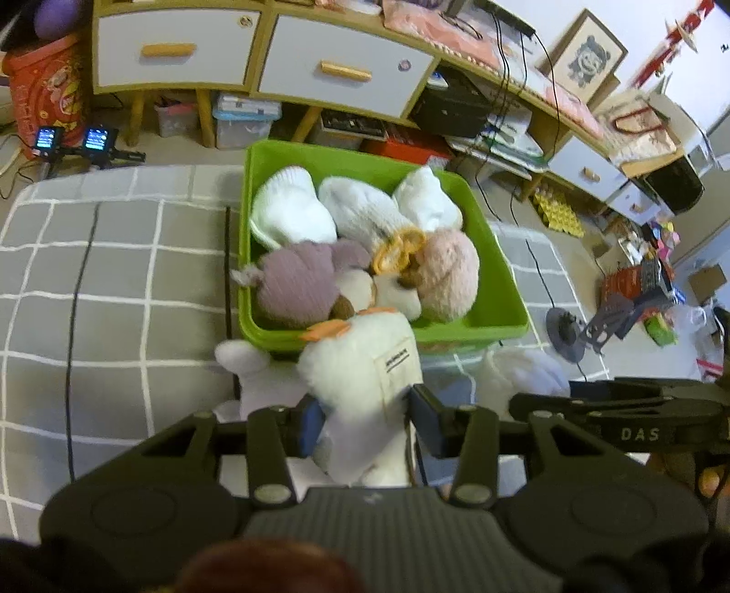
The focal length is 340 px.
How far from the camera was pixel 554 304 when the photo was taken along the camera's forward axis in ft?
1.463

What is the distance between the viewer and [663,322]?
119.3cm

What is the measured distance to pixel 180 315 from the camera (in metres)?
0.242

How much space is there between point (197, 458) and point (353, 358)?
0.260ft

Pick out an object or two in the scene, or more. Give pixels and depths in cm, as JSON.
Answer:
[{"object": "sewn label", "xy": [396, 363], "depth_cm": 14.9}, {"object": "grey checked counter", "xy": [114, 274], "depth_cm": 22.9}]

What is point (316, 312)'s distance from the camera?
21.6 cm

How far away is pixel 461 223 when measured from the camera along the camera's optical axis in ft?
1.233

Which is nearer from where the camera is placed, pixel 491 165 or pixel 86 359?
pixel 86 359

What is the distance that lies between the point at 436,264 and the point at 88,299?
0.299 m

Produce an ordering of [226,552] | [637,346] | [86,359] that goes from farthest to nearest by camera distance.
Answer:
[637,346] > [86,359] > [226,552]

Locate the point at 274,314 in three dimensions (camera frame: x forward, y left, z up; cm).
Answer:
(20.7, 6.1, 0.0)

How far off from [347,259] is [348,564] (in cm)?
23.2

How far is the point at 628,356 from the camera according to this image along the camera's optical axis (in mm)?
1103

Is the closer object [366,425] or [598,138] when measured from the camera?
[366,425]

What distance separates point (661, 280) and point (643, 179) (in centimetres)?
51.5

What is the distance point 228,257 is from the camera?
285mm

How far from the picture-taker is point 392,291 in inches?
10.70

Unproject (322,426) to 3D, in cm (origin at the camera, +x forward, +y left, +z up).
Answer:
(13.0, 2.0, -4.5)
